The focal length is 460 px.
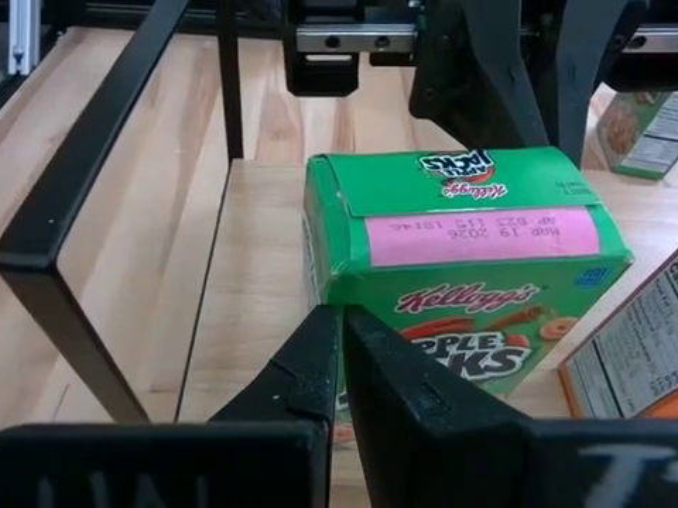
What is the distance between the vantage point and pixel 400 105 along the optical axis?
453mm

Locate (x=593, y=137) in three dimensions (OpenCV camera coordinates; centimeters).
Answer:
(23.6, -10.8, 45.0)

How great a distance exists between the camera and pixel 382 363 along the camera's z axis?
0.254ft

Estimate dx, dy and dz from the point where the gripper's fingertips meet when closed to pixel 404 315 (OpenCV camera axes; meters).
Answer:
(0.013, -0.003, 0.004)

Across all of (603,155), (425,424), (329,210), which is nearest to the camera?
(425,424)

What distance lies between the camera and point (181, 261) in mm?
298

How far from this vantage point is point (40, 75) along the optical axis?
0.424 metres

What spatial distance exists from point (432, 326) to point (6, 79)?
1.589ft

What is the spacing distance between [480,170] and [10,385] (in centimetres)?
25.2

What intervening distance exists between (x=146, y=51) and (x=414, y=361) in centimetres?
10.9

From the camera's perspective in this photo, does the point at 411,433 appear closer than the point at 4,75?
Yes

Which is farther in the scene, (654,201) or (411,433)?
(654,201)

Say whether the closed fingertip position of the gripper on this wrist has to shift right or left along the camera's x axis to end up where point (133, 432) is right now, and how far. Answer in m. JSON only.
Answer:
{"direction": "left", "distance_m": 0.018}

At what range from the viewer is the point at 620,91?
8.79 inches

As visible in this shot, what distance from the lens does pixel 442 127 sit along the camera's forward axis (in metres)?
0.200

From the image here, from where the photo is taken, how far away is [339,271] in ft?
0.328

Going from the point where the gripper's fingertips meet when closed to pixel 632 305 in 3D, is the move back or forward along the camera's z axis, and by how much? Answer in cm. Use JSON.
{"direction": "forward", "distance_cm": 7.1}

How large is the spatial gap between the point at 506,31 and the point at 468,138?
4.0cm

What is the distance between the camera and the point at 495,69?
0.531ft

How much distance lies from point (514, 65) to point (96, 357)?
15.6 cm

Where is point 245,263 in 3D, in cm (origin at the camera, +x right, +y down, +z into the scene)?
(-5.1, 0.5, 25.1)

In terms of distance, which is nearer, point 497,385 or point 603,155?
point 497,385

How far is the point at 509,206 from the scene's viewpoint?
0.371 feet

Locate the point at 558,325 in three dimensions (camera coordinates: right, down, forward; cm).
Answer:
(5.8, 1.9, 12.8)

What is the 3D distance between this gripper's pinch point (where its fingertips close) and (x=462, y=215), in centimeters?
3.8

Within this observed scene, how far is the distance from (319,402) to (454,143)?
0.392m

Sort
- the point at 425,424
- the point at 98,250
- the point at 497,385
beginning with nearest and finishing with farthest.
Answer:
the point at 425,424, the point at 497,385, the point at 98,250
